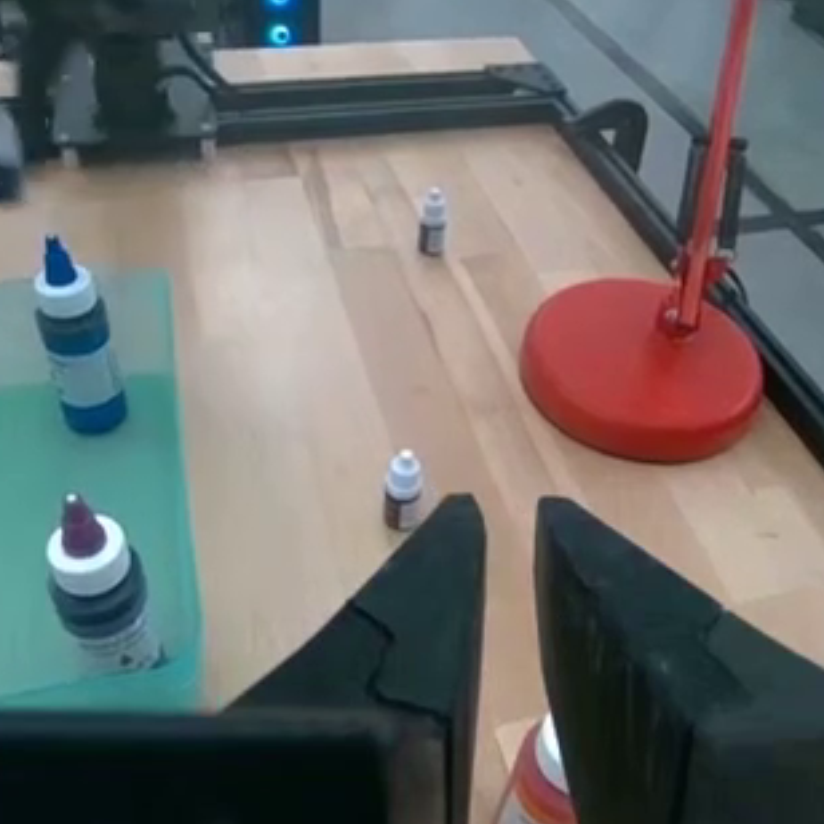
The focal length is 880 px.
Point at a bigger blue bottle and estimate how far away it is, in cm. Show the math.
Position in the image: (70, 303)
Edges: (44, 342), (109, 326)
Apparent size = √((109 - 44)² + (342 - 326)²) = 67 px
Physical size ≈ 3.3 cm
Depth = focal length · physical size / apparent size = 880 · 3.3 / 67 = 43.3 cm
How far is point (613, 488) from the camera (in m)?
0.48
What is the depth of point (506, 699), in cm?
38.4
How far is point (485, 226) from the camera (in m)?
0.67
